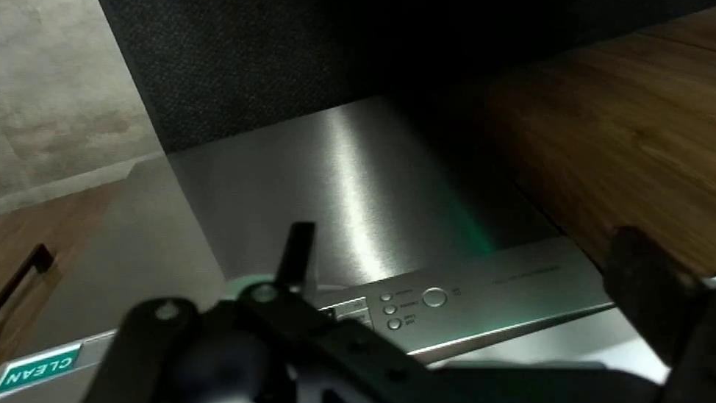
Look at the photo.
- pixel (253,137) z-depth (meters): 1.06
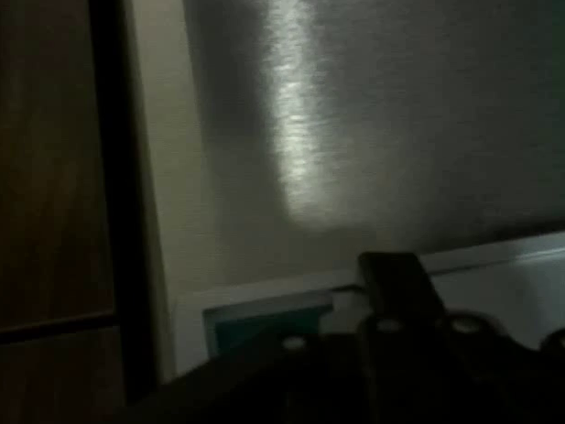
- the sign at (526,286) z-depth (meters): 0.18
